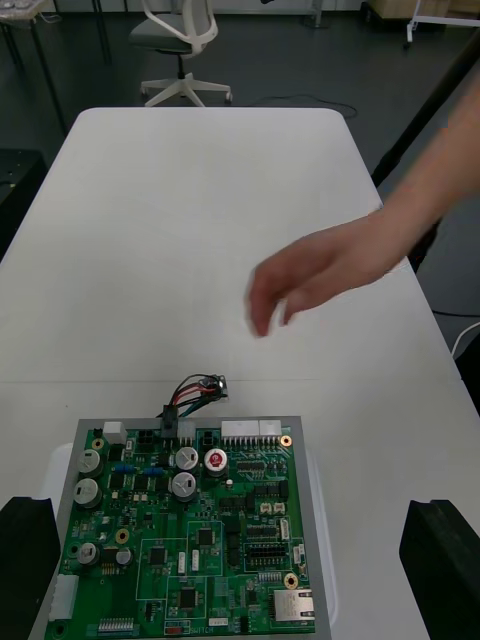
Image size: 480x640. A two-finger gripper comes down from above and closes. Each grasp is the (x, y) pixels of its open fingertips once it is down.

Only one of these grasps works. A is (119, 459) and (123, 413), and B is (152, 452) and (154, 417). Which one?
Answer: A

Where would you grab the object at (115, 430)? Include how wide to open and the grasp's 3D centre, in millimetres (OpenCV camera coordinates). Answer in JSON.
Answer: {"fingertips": [[115, 454], [119, 417]], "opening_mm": 32, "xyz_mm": [-96, 95, 324]}

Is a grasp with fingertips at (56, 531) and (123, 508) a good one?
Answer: No

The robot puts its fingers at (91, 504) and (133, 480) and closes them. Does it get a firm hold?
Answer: No

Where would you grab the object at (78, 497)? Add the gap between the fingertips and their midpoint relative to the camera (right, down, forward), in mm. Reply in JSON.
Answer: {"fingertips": [[69, 508], [111, 484]], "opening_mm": 33, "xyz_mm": [-109, 133, 296]}

